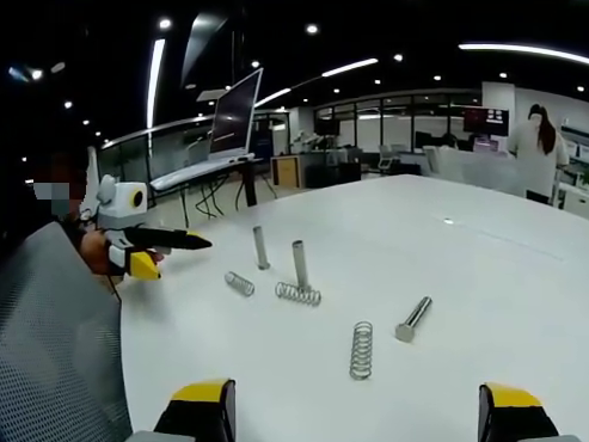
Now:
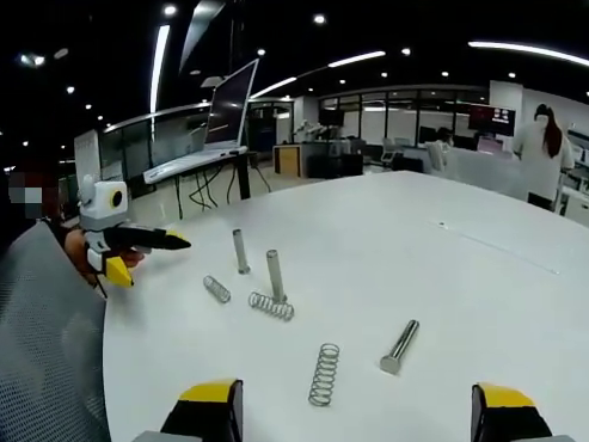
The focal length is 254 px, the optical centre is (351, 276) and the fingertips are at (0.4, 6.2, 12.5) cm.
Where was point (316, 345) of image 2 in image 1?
[346, 326]
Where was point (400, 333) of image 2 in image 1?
[418, 309]
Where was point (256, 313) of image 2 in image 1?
[282, 302]
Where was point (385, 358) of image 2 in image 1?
[400, 326]
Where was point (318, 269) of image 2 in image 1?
[337, 261]
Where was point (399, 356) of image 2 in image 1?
[413, 325]
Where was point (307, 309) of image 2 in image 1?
[333, 295]
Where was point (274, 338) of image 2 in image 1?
[301, 324]
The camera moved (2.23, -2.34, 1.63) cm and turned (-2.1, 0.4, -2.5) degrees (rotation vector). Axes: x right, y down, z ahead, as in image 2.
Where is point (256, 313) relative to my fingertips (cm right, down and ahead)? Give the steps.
Same point in image 1: (282, 302)
Lens distortion: too large to triangulate
Depth ≈ 24.6 cm
Right of the camera ≈ -9.8 cm
Down from the camera ≈ 3.8 cm
From the fingertips = (right, down, depth) - fingertips = (-9.8, 3.8, 24.6) - (0.4, 6.2, 12.5) = (-10.2, -2.4, 12.1) cm
If I closed now, would that point be between the fingertips? no
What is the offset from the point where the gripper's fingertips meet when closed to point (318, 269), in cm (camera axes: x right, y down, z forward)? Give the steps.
Same point in image 1: (337, 261)
Lens distortion: small
Corrected for the turn = (337, 261) rotated by (2.1, -0.4, 2.5) degrees = (336, 251)
Disparity in x = 336 - 318 = 18 px
Pixels from centre = 336 - 351 = -15 px
Depth = (focal length · move right - pixels from centre · move ahead) / disparity = (254 · 2.23 - (-15) · 1.63) / 18 = (566.42 - (-24.45)) / 18 = 590.87 / 18 = 32.8 cm
Right of the camera = (x - centre x) · depth / focal length = (318 - 351) · 32.8 / 254 = -4.3 cm
Down from the camera = (y - centre y) · depth / focal length = (269 - 276) · 32.8 / 254 = -0.9 cm
From the fingertips = (right, down, depth) - fingertips = (-4.3, -0.9, 32.8) - (0.4, 6.2, 12.5) = (-4.7, -7.1, 20.3) cm
If I closed now, would that point be between the fingertips? no
